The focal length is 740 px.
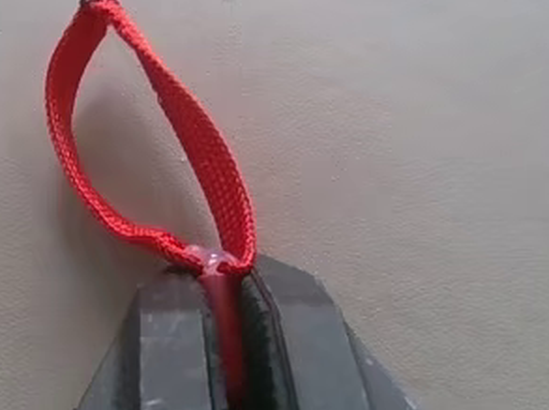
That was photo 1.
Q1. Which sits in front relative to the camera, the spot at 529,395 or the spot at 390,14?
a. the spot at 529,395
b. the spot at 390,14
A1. a

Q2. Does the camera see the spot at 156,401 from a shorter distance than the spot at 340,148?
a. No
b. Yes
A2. b

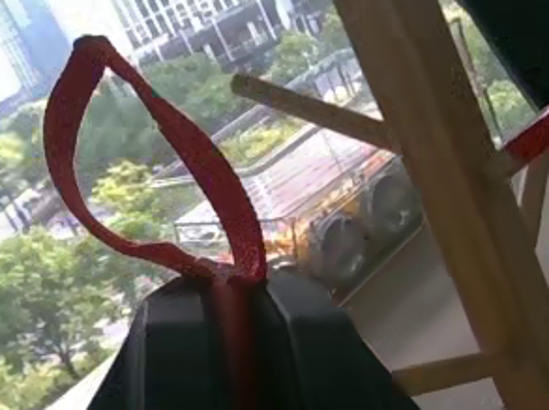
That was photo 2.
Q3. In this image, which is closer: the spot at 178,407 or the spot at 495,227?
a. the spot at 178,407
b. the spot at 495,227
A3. a

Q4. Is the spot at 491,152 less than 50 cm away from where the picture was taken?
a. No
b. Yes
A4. b

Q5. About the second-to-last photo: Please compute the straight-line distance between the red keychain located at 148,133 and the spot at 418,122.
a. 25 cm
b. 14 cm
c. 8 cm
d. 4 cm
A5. d

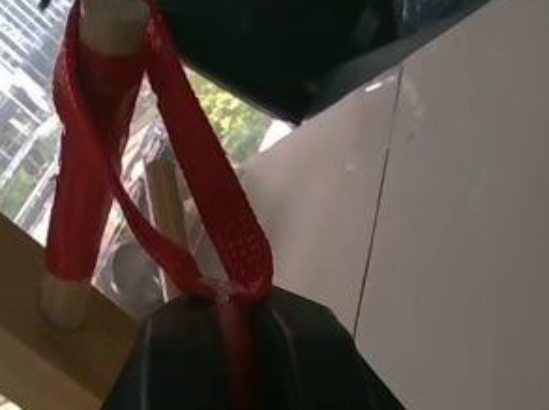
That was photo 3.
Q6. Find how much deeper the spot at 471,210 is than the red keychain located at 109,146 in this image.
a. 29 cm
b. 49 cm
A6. a

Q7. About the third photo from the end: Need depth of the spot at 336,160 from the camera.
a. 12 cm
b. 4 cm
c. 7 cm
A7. a

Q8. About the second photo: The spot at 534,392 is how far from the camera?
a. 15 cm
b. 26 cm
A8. b

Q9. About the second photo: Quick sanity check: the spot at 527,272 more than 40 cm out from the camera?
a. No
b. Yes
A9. a

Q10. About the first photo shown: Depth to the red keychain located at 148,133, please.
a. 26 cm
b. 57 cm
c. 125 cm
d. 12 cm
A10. d

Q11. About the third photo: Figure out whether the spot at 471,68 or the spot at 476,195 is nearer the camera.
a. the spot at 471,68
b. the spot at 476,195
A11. b

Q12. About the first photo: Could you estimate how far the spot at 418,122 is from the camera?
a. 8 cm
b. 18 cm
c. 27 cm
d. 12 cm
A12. d

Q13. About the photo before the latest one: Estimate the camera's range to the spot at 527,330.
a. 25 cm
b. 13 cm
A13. a

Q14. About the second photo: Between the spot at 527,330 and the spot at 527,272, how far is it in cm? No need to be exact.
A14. 2 cm

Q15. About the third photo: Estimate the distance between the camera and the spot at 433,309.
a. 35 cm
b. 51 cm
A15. a

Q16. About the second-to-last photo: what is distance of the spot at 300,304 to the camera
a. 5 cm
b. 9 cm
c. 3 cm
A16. b

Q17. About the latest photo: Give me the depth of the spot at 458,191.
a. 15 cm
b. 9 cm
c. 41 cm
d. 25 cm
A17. c

